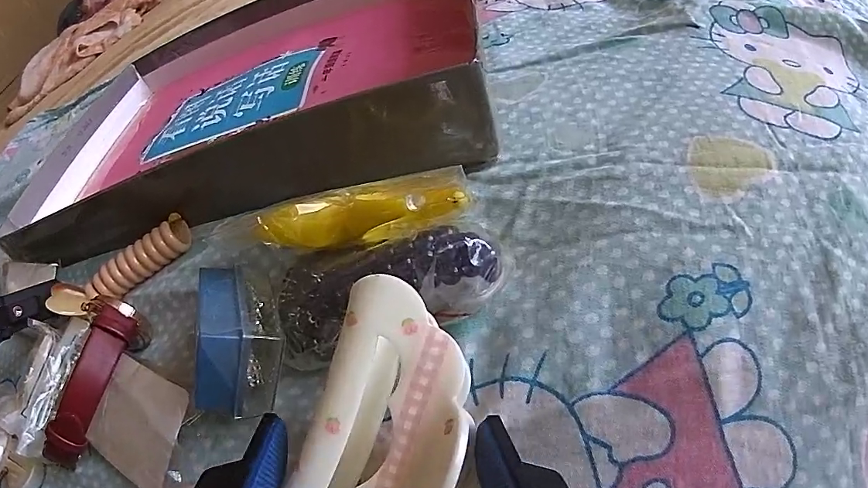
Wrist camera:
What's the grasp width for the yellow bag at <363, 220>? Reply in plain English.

The yellow bag at <363, 220> measures 1.8 centimetres across.

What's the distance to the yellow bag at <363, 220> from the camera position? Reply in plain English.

Looking through the camera, the yellow bag at <363, 220> is about 13.7 centimetres away.

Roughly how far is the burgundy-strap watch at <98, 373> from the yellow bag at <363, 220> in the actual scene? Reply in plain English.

Straight-line distance, the burgundy-strap watch at <98, 373> to the yellow bag at <363, 220>: 11.4 centimetres.

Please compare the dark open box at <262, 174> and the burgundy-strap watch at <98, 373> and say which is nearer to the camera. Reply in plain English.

Of the dark open box at <262, 174> and the burgundy-strap watch at <98, 373>, the camera is closer to the burgundy-strap watch.

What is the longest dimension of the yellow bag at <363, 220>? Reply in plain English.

The span of the yellow bag at <363, 220> along its longest direction is 6.5 centimetres.

